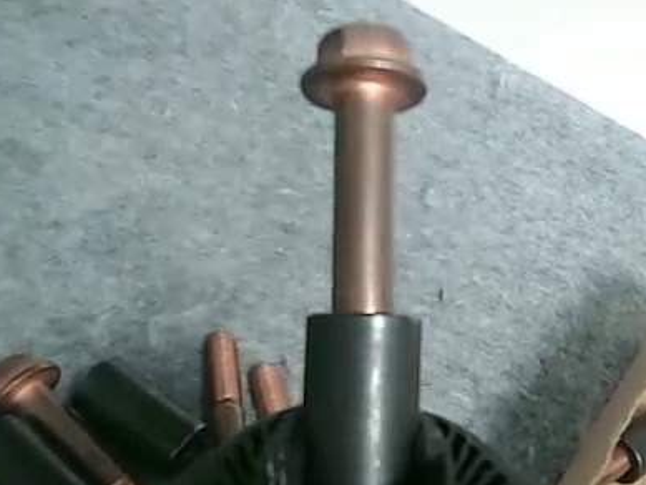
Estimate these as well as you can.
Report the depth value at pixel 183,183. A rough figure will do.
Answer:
12 in.
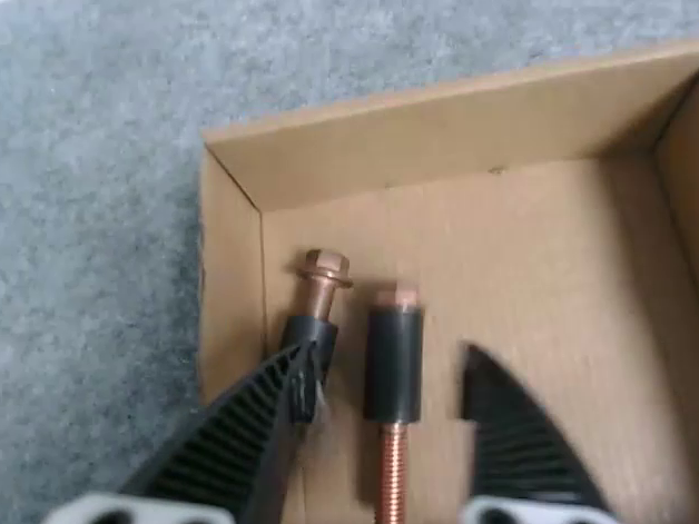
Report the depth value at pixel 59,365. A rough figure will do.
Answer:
8 in.
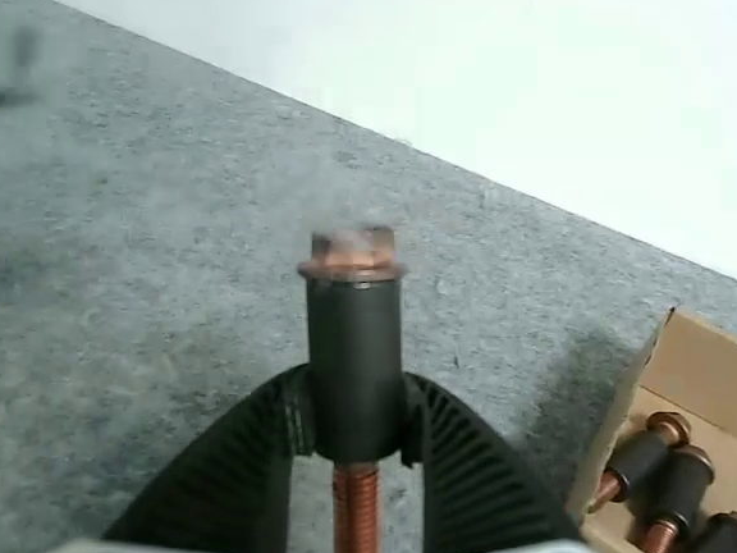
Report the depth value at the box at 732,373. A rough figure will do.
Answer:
11 in.
